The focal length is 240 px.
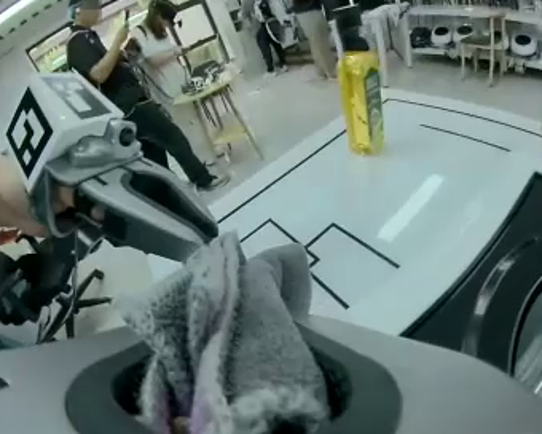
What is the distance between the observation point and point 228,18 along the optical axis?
400.3cm

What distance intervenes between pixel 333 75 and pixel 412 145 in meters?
3.311

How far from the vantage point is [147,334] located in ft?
0.227

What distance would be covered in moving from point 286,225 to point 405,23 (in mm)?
3479

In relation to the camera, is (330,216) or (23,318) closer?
(330,216)

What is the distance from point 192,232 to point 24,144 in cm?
14.8

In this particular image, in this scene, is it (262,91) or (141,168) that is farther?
(262,91)

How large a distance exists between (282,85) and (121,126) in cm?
381.7

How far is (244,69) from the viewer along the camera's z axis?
4491 mm

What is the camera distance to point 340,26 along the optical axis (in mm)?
249

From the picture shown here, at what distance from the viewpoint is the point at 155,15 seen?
1358 millimetres

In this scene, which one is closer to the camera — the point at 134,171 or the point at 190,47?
the point at 134,171

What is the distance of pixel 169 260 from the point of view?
0.337 metres

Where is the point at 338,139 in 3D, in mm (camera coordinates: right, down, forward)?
(125, -137, 420)

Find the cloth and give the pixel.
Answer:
[223,339]

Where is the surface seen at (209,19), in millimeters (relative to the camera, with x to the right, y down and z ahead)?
(-1180, -4138, 3990)

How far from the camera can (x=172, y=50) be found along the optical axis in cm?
162.1

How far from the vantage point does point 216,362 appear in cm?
7.3
